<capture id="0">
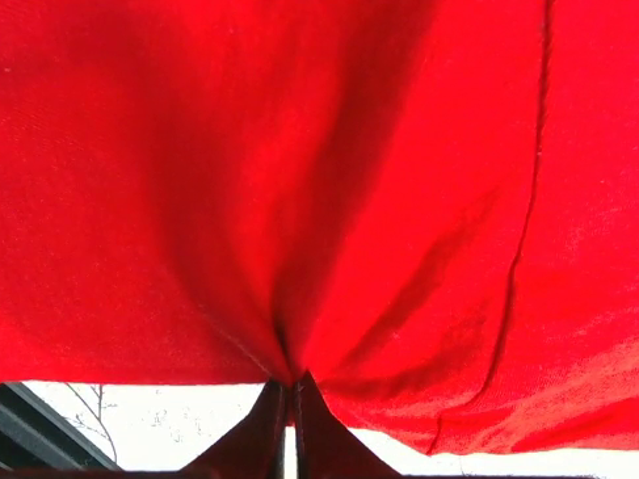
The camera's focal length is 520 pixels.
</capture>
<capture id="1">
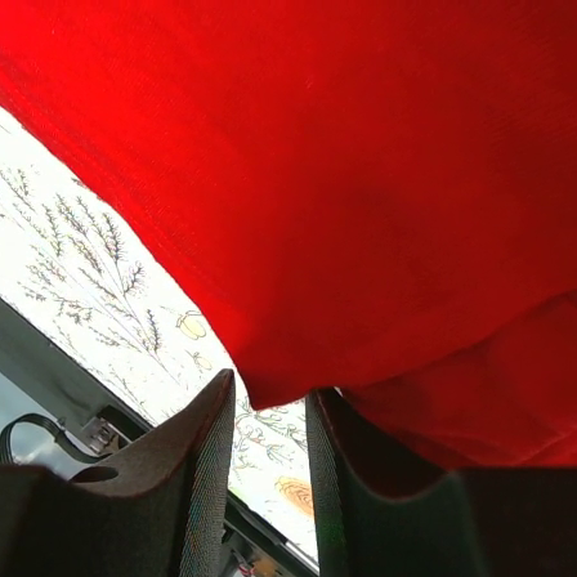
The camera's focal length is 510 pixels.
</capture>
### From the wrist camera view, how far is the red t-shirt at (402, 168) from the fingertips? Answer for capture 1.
around 81 millimeters

